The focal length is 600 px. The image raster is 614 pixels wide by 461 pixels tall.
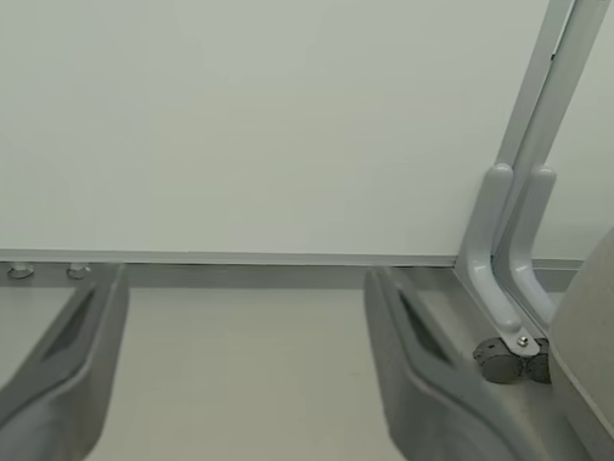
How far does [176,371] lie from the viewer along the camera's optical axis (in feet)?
2.608

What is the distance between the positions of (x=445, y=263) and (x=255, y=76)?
0.441m

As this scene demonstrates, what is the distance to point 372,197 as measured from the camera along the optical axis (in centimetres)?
91.4

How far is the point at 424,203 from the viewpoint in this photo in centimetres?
94.1

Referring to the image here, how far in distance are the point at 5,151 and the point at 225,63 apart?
31.3 cm

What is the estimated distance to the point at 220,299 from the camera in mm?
948

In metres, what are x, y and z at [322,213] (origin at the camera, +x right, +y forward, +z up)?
(0.023, 0.911, 0.024)

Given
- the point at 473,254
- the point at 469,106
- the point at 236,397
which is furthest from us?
the point at 473,254

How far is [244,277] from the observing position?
3.322 ft

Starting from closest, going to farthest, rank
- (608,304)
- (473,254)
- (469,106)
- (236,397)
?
(608,304)
(236,397)
(469,106)
(473,254)

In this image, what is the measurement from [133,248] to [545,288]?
0.663 metres

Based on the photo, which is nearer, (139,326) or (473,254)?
(139,326)

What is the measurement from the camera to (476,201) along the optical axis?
957 mm

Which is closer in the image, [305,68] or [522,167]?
[305,68]

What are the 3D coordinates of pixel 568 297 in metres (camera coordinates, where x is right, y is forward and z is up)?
(0.316, 0.758, -0.083)

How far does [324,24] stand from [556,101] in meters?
0.355

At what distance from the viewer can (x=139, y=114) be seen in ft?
2.561

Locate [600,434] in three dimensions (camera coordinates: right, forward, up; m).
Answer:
(0.322, 0.669, -0.225)

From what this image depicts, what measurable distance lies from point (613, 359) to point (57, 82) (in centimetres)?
72.0

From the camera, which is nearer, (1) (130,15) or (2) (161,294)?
(1) (130,15)

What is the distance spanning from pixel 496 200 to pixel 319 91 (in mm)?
329

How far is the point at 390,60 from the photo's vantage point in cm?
81.8

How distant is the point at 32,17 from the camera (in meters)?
0.696
